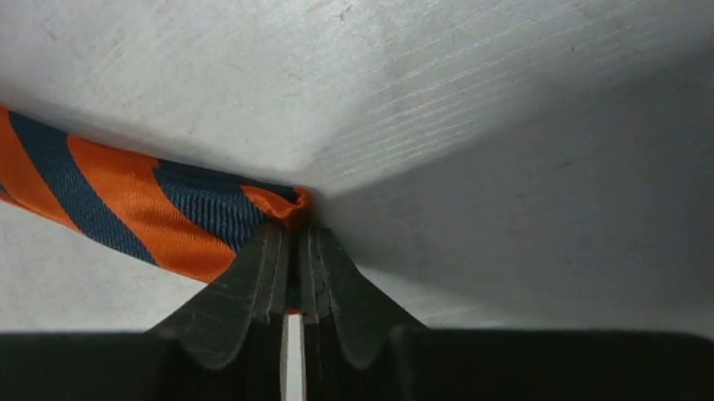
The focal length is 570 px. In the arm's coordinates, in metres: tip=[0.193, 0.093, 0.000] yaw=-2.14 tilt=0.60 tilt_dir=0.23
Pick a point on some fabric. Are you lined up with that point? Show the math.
Fabric: pixel (182, 218)
Going straight down, the gripper lands at: (293, 223)
Gap right in the image: about -0.029 m
Gap up in the image: about -0.002 m
Image right, in the arm's axes = (cos(yaw), sin(yaw)) = (cos(-2.14), sin(-2.14)) = (-0.539, -0.842)
Image up, in the arm's axes = (-sin(yaw), cos(yaw)) = (0.842, -0.539)
Move = gap right * image right + gap up * image up = -0.029 * (-0.539, -0.842) + (-0.002) * (0.842, -0.539) = (0.014, 0.025) m
Target = tip + move = (0.193, 0.093) + (0.014, 0.025) = (0.207, 0.118) m
Distance to move = sqrt(0.014^2 + 0.025^2) = 0.029 m
Lined up (within 0.02 m)? 0.029 >= 0.02, so no
